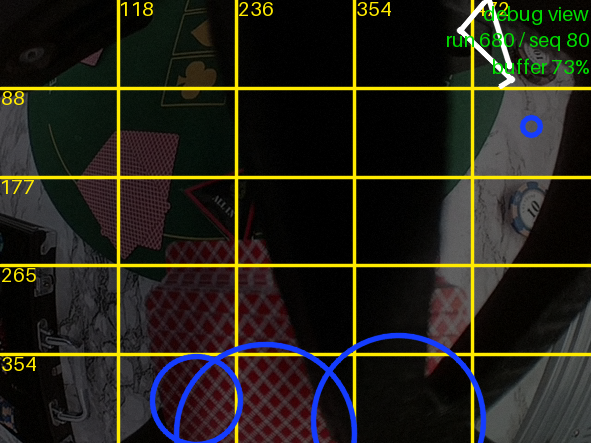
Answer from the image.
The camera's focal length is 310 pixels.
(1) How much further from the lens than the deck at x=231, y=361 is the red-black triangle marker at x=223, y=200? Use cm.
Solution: 15
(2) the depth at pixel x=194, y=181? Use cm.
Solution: 21
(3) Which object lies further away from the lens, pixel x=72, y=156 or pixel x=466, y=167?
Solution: pixel x=72, y=156
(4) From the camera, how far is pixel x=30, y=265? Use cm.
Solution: 20
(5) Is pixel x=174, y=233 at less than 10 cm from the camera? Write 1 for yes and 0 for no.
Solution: 0
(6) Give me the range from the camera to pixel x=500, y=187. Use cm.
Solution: 19
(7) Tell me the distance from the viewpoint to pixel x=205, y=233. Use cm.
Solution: 21
